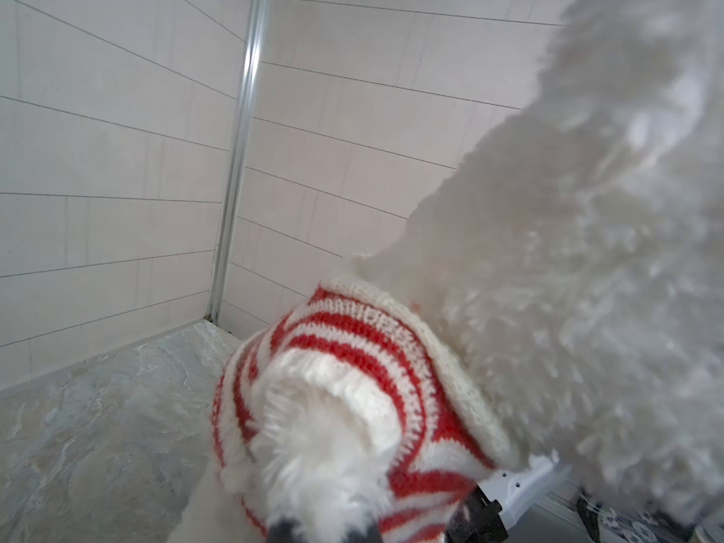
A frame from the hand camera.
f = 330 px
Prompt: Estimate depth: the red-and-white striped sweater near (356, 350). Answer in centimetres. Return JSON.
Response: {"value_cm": 9.2}

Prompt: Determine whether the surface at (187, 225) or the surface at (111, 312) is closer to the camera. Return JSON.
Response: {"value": "surface at (111, 312)"}

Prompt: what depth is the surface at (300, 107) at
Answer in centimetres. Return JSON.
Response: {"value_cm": 81.2}

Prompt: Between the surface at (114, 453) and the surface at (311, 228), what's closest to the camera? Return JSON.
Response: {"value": "surface at (114, 453)"}

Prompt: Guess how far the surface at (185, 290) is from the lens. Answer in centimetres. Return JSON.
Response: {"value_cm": 86.3}

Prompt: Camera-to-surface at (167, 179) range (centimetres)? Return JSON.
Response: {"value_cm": 71.2}

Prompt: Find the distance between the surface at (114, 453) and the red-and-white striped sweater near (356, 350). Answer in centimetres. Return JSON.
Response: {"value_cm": 60.9}

